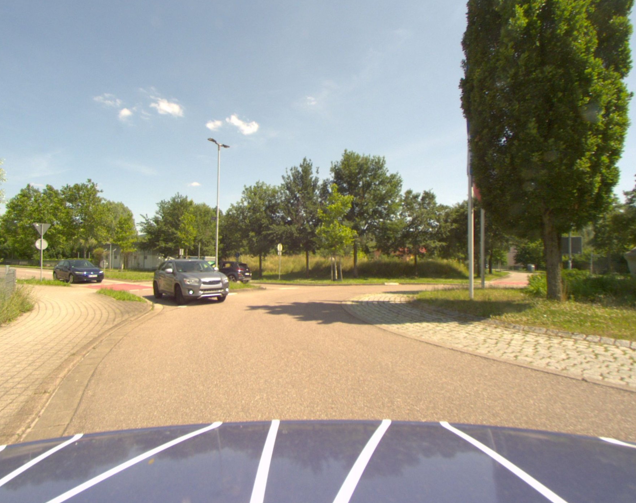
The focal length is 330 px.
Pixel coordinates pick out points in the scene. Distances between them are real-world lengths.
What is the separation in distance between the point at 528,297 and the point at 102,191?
159ft

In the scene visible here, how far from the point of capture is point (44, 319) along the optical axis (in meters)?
7.67

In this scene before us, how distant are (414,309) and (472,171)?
416cm

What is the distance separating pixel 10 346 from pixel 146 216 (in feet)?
133

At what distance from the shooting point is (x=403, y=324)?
813 cm

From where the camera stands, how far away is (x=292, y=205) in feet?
108

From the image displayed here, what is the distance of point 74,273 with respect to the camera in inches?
701

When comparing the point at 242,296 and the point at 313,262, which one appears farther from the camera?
the point at 313,262

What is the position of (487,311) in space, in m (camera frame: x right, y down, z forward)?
(4.17, 1.50, 8.85)

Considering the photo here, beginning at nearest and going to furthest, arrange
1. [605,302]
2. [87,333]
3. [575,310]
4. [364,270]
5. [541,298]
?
[87,333] < [575,310] < [605,302] < [541,298] < [364,270]

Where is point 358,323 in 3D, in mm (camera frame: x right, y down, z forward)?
(933, 1786, 8368)

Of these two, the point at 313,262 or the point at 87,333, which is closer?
the point at 87,333

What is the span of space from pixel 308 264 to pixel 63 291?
21579 millimetres

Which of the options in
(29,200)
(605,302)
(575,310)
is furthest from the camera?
(29,200)

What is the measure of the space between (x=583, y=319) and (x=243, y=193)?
106 ft

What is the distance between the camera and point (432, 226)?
1349 inches

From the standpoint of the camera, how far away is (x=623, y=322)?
728cm

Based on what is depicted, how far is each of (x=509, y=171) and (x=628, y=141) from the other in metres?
2.22

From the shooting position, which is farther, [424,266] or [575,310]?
[424,266]

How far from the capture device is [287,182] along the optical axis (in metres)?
32.2

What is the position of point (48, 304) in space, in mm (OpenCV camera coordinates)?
(-9111, 1772, 9956)

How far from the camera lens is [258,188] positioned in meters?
34.7

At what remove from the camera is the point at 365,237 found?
3109cm
